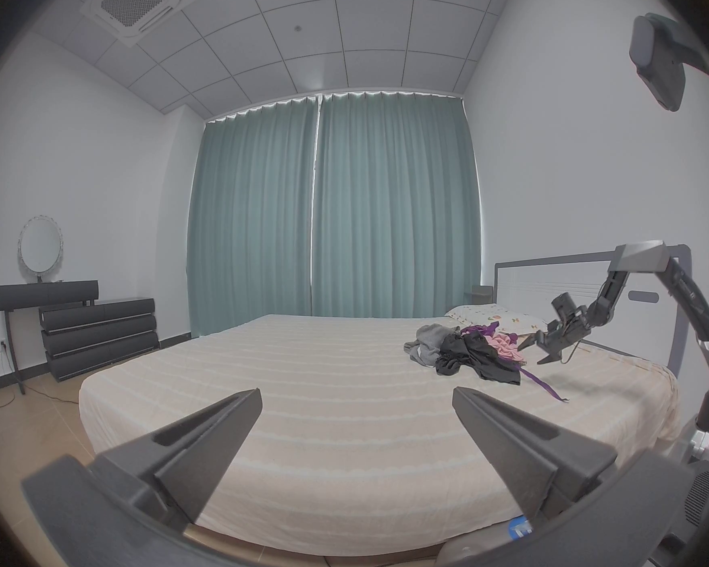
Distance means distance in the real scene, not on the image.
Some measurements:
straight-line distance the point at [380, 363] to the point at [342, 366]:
14.0 cm
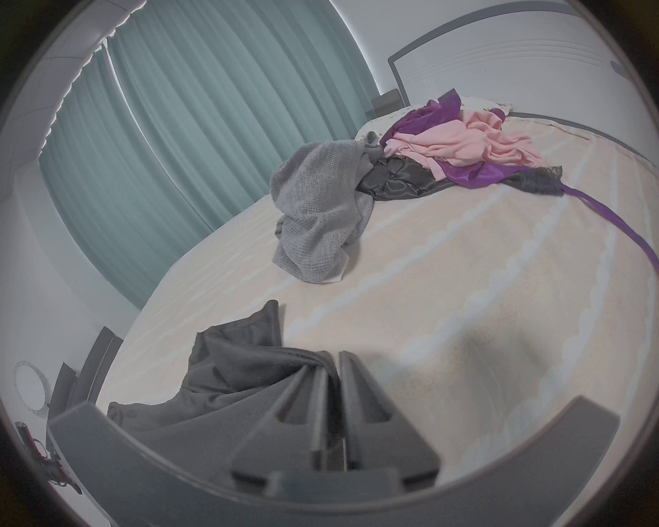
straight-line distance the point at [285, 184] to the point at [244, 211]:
84.9 cm
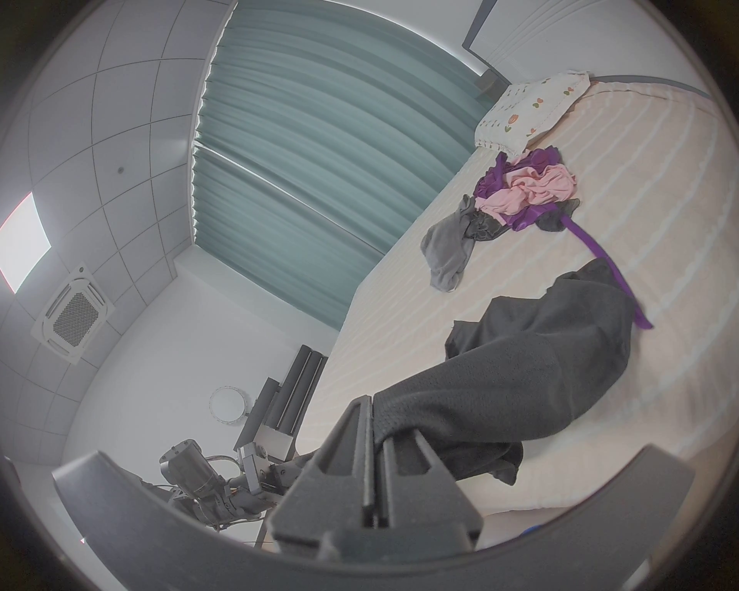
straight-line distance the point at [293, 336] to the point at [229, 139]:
255.5 cm
